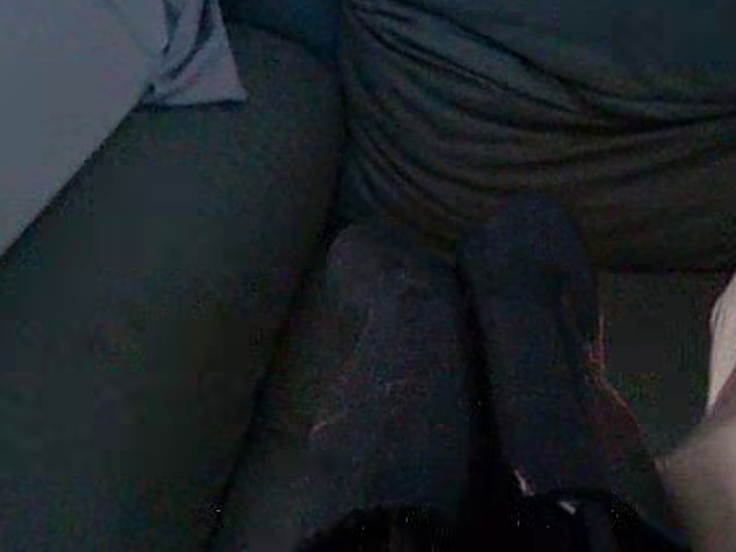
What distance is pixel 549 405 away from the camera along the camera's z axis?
2.36 inches

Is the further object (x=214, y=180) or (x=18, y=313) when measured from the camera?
(x=214, y=180)

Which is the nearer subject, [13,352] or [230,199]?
[13,352]

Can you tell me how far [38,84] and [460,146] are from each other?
0.338 meters

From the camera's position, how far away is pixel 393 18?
0.573 m

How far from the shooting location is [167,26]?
20.32 inches

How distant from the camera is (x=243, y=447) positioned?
43.9 centimetres

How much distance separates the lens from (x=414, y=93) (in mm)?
584

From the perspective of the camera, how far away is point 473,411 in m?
0.063

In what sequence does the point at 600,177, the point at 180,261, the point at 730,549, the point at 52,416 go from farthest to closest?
the point at 600,177 > the point at 180,261 > the point at 52,416 > the point at 730,549

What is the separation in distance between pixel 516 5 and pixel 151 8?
0.287m

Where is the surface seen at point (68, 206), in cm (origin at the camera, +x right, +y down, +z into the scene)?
(-18.2, -4.3, 41.5)

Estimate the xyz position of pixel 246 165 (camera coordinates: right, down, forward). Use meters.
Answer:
(-0.090, -0.083, 0.504)

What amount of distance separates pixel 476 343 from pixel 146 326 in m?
0.341

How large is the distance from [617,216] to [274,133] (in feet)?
1.038

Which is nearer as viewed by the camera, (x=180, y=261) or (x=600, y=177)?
(x=180, y=261)

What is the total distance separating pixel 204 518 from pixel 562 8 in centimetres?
45.6

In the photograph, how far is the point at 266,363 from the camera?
47.8 centimetres

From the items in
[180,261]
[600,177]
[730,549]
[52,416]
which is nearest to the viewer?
[730,549]

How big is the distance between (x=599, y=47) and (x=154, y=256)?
1.280 feet

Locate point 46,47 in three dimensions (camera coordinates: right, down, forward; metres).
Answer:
(-0.182, -0.129, 0.380)

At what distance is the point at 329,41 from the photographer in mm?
632

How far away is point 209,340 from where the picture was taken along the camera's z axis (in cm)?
41.1
